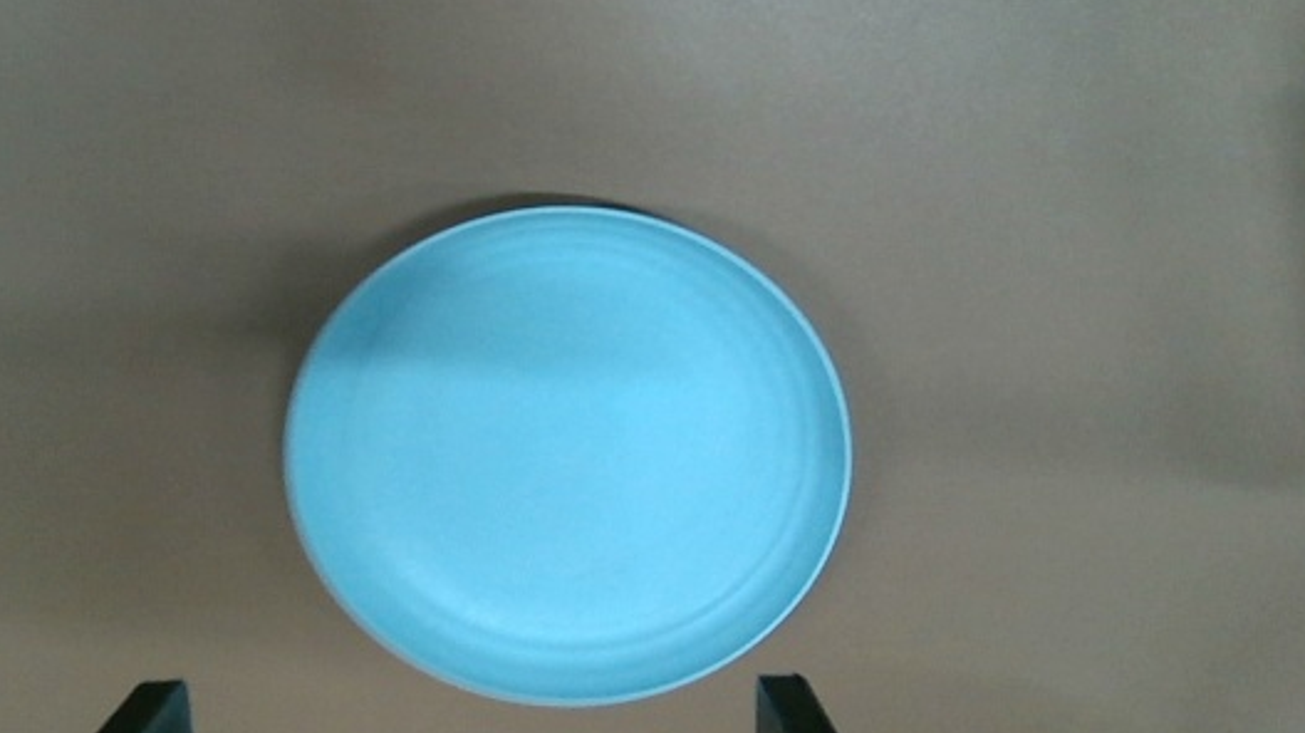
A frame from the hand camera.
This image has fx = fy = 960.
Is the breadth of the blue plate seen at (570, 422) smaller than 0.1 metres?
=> no
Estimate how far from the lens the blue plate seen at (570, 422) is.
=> 0.357 metres from the camera.
